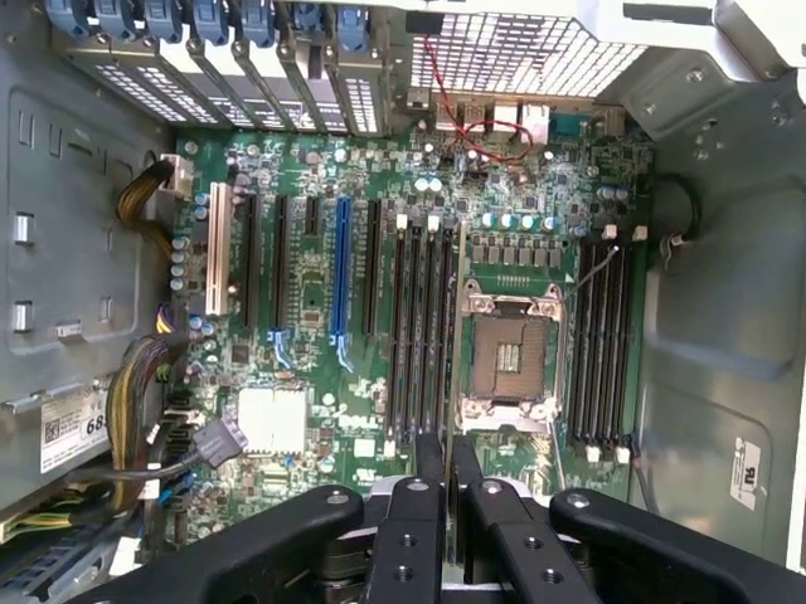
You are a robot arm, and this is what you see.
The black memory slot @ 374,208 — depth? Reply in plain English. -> Estimated at 13 inches.
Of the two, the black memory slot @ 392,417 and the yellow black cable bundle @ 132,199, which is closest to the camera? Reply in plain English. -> The closer one is the yellow black cable bundle.
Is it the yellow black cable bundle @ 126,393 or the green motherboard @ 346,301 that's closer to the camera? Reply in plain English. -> The nearer one is the yellow black cable bundle.
